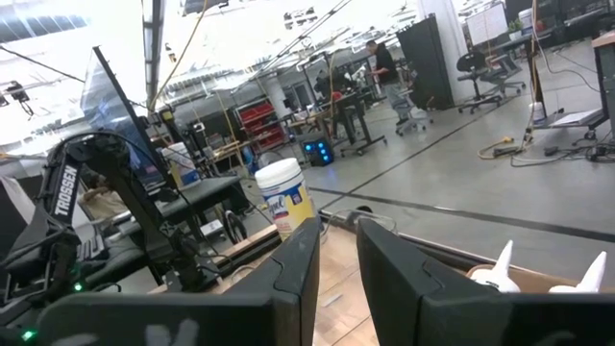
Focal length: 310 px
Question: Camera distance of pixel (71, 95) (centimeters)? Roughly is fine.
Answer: 412cm

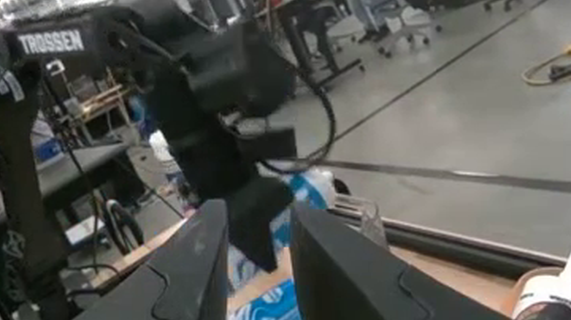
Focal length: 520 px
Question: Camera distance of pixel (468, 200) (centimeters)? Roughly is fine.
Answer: 242cm

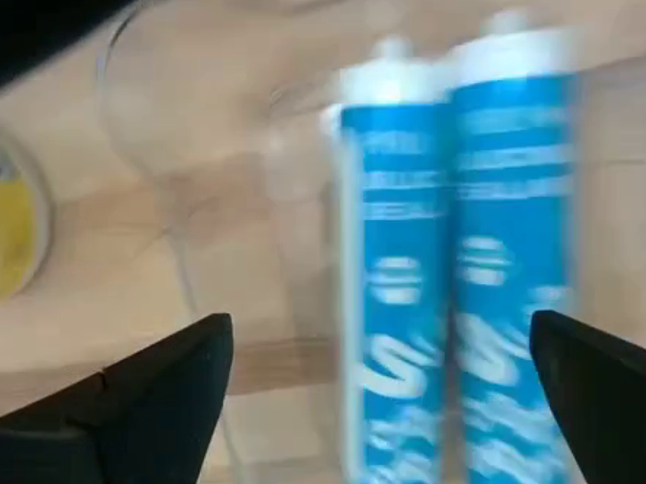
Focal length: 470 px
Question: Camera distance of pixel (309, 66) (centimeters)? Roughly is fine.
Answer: 23cm

